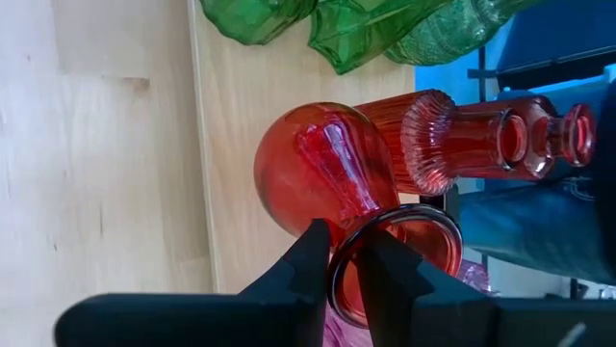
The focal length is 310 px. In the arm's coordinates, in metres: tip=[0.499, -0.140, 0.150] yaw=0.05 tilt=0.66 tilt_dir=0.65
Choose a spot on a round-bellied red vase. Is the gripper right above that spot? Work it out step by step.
Round-bellied red vase: pixel (308, 169)
Where the gripper would land: (235, 207)
Error right in the picture: about -0.006 m, ignoring height (the point only appears right of the landing spot because of the viewpoint)
Error up in the picture: about 0.021 m
Picture right, in the arm's axes = (cos(yaw), sin(yaw)) = (cos(0.05), sin(0.05)) = (0.999, 0.050)
Picture up, in the arm's axes = (-sin(yaw), cos(yaw)) = (-0.050, 0.999)
Move = error right * picture right + error up * picture up = -0.006 * (0.999, 0.050) + 0.021 * (-0.050, 0.999) = (-0.007, 0.021) m
Goal = tip + move = (0.499, -0.140) + (-0.007, 0.021) = (0.492, -0.119) m
Length of the move = sqrt((-0.007)^2 + 0.021^2) = 0.022 m
Lined up (within 0.02 m)? 0.022 >= 0.02, so no
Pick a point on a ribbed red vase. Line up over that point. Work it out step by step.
Ribbed red vase: pixel (423, 140)
Where the gripper would land: (235, 207)
Error right in the picture: about 0.068 m
Error up in the picture: about 0.038 m
Picture right, in the arm's axes = (cos(yaw), sin(yaw)) = (cos(0.05), sin(0.05)) = (0.999, 0.050)
Picture up, in the arm's axes = (-sin(yaw), cos(yaw)) = (-0.050, 0.999)
Move = error right * picture right + error up * picture up = 0.068 * (0.999, 0.050) + 0.038 * (-0.050, 0.999) = (0.066, 0.041) m
Goal = tip + move = (0.499, -0.140) + (0.066, 0.041) = (0.565, -0.099) m
Length of the move = sqrt(0.066^2 + 0.041^2) = 0.078 m
Lined up already (within 0.02 m)? 0.078 >= 0.02, so no
